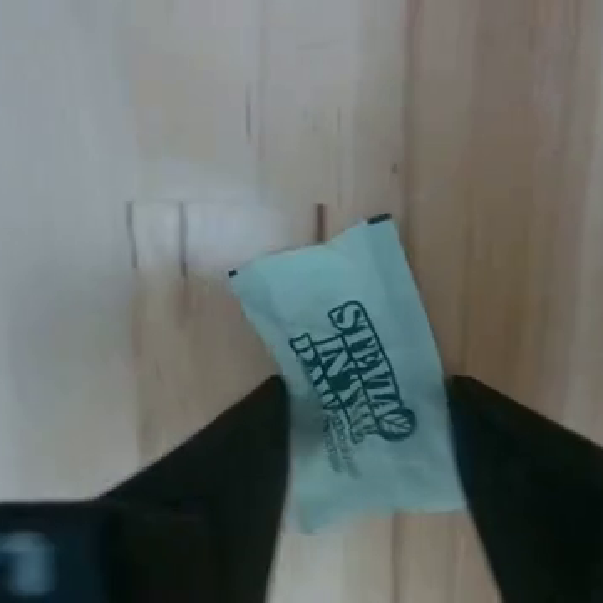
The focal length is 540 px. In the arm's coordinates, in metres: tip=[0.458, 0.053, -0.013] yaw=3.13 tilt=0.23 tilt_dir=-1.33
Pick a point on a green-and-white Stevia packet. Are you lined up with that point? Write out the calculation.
Green-and-white Stevia packet: pixel (349, 377)
Where the gripper would land: (377, 400)
Offset right in the image ≈ -0.005 m
Offset up in the image ≈ 0.009 m
Image right, in the arm's axes = (cos(yaw), sin(yaw)) = (cos(3.13), sin(3.13)) = (-1.000, 0.012)
Image up, in the arm's axes = (-sin(yaw), cos(yaw)) = (-0.012, -1.000)
Move = offset right × image right + offset up × image up = -0.005 × (-1.000, 0.012) + 0.009 × (-0.012, -1.000) = (0.005, -0.009) m
Goal = tip + move = (0.458, 0.053) + (0.005, -0.009) = (0.463, 0.044) m
Length of the move = √(0.005² + (-0.009)²) = 0.010 m
Lined up (within 0.02 m)? 0.010 < 0.02, so yes
